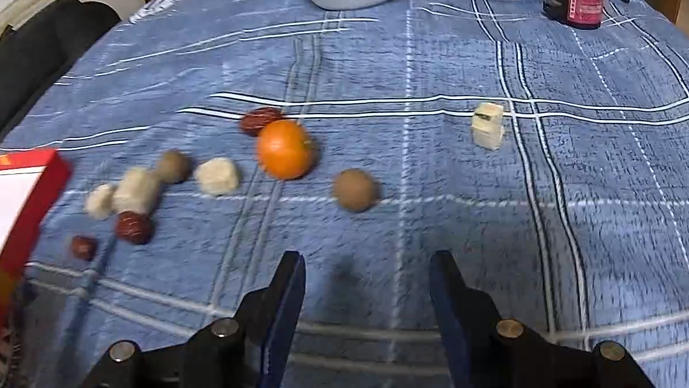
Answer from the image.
* **true width of the orange fruit @ (283, 144):** 3 centimetres
* **width across the brown round fruit @ (354, 188):** 2 centimetres
